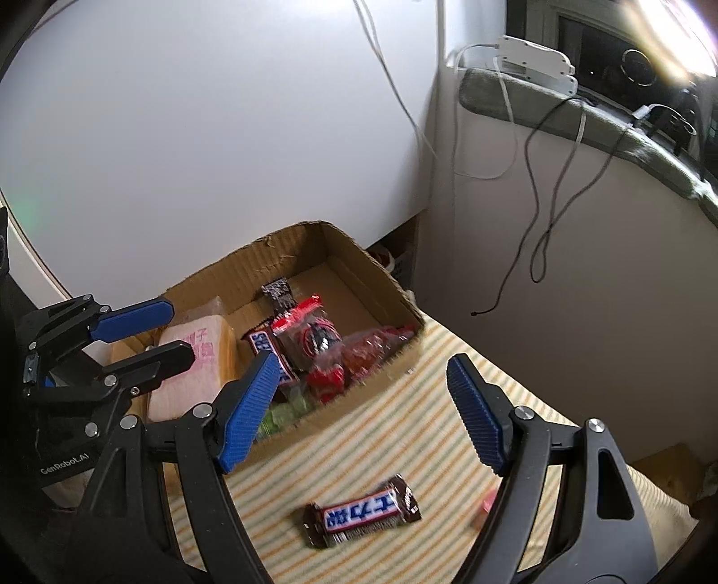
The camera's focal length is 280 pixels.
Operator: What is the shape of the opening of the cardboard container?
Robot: Roughly rectangular
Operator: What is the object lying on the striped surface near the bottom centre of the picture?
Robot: It is a wrapped snack bar in a dark brown wrapper with a blue and white label.
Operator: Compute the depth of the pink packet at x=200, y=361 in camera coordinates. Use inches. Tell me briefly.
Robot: That's 7.3 in.
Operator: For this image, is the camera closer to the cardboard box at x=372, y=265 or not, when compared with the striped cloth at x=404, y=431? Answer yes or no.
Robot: no
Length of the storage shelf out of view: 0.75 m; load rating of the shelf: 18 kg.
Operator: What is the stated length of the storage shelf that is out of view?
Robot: 0.75 m
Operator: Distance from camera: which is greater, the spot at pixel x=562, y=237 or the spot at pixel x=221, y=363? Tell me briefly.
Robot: The spot at pixel x=562, y=237, by depth.
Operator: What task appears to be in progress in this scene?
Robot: The gripper appears to be sorting packaged snacks into an open cardboard box.
